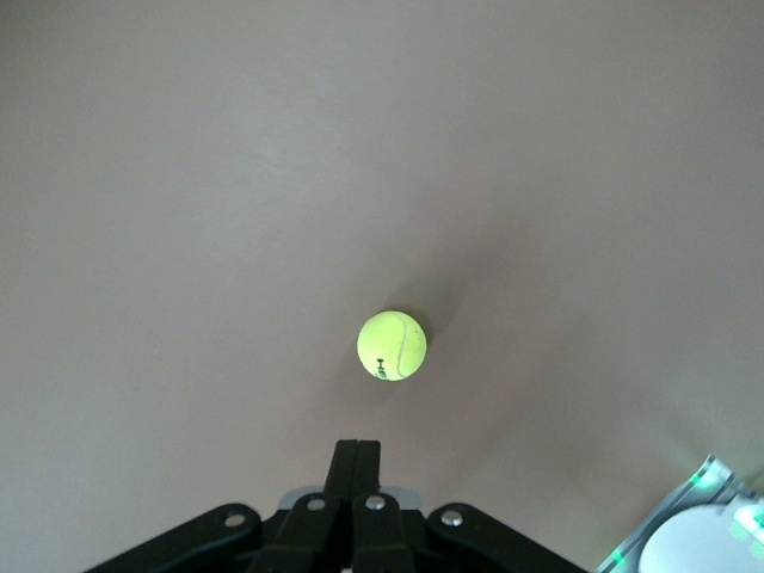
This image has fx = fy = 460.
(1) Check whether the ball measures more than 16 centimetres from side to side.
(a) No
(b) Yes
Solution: a
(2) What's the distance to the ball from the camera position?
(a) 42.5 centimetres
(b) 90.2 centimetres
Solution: a
